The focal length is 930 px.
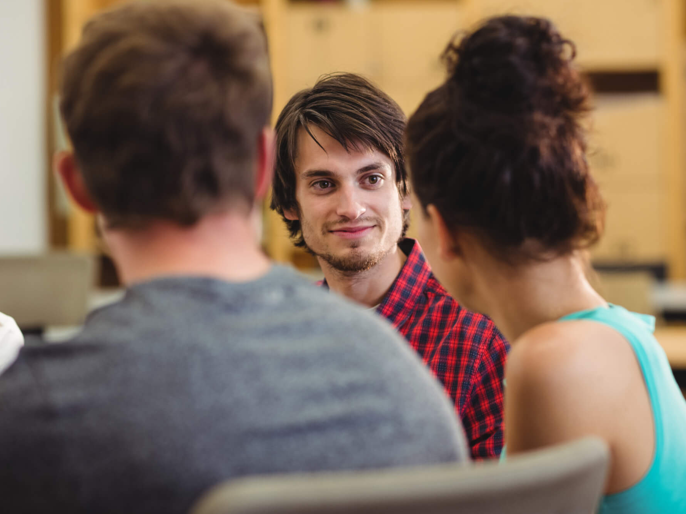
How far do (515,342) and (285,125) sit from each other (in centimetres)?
70

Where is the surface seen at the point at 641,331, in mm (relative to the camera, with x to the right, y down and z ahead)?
(339, 85, 1081)

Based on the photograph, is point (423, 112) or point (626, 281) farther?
point (626, 281)

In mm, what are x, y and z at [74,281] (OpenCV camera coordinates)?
(-1208, 110, 4118)

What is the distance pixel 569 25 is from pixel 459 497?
17.0 ft

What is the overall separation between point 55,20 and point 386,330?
5.69m

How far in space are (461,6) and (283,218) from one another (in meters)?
4.10

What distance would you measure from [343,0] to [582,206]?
4858mm

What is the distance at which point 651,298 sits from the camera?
3994 mm

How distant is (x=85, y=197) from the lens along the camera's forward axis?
86cm

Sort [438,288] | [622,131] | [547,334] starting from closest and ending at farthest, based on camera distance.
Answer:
[547,334] < [438,288] < [622,131]

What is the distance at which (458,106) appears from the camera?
1.01 metres

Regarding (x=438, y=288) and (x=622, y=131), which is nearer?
(x=438, y=288)

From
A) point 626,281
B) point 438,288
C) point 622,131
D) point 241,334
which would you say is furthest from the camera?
point 622,131

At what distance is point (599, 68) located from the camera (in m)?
5.58

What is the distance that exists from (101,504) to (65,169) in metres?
0.33

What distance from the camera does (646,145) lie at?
17.9 feet

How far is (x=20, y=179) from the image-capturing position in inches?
224

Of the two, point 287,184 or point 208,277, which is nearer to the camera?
point 208,277

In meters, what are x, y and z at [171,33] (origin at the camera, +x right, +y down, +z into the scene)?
(-0.15, -0.20, 0.80)

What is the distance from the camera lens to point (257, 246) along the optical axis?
2.90ft

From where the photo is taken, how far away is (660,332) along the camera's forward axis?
13.2ft

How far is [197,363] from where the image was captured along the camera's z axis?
2.44 feet
